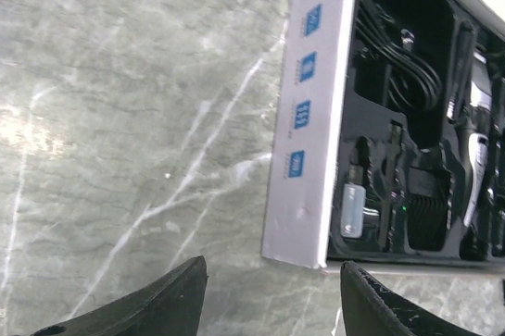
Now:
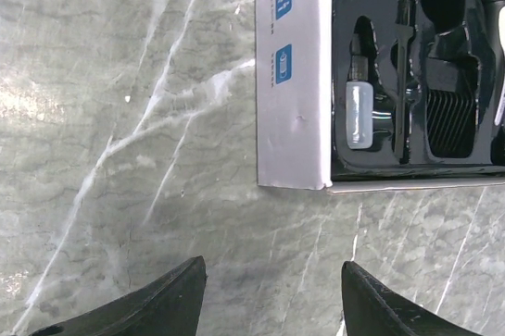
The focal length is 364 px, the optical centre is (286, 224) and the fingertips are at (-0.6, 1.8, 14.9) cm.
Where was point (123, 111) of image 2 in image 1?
[162, 185]
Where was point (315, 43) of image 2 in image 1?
[324, 154]
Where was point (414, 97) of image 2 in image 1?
[397, 199]
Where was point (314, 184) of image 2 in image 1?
[311, 264]
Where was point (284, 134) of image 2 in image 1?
[289, 219]
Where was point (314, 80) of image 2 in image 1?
[320, 181]
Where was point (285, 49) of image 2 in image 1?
[299, 153]
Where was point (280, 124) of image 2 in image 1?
[287, 210]
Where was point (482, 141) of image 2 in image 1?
[452, 238]
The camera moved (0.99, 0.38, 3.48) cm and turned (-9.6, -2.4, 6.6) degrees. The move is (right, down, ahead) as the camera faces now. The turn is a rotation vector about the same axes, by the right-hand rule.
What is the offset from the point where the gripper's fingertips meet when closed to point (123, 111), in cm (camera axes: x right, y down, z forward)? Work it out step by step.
Match in image 1: (162, 185)
Lens distortion: small
Corrected for the turn = (162, 185) rotated by (9.6, 2.4, -6.6) degrees = (168, 137)
Disparity in x = 168 - 123 = 45 px
Pixels from centre = 168 - 286 = -118 px
Depth = (focal length · move right - pixels from centre · move ahead) / disparity = (364 · 0.99 - (-118) · 3.48) / 45 = (360.36 - (-410.64)) / 45 = 771 / 45 = 17.1 cm
Right of the camera = (x - centre x) · depth / focal length = (123 - 286) · 17.1 / 364 = -7.7 cm
Down from the camera = (y - centre y) · depth / focal length = (111 - 224) · 17.1 / 364 = -5.3 cm
Offset = (right, down, depth) - fingertips = (-7.7, -5.3, 17.1) - (-0.6, 1.8, 14.9) = (-7.1, -7.1, 2.2) cm
Would the fingertips close on that exact spot? no
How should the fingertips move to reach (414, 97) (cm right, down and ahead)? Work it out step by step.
Match in image 1: (397, 199)
Lens distortion: small
Corrected for the turn = (397, 199) rotated by (9.6, 2.4, -6.6) degrees = (410, 122)
Disparity in y = 122 - 97 = 25 px
Pixels from centre = 122 - 224 = -102 px
Depth = (focal length · move down - pixels from centre · move ahead) / disparity = (364 · 0.38 - (-102) · 3.48) / 25 = (138.32 - (-354.96)) / 25 = 493.28 / 25 = 19.7 cm
Right of the camera = (x - centre x) · depth / focal length = (414 - 286) · 19.7 / 364 = 6.9 cm
Down from the camera = (y - centre y) · depth / focal length = (97 - 224) · 19.7 / 364 = -6.9 cm
Offset = (right, down, depth) - fingertips = (6.9, -6.9, 19.7) - (-0.6, 1.8, 14.9) = (7.5, -8.7, 4.8) cm
Would the fingertips close on that exact spot? no
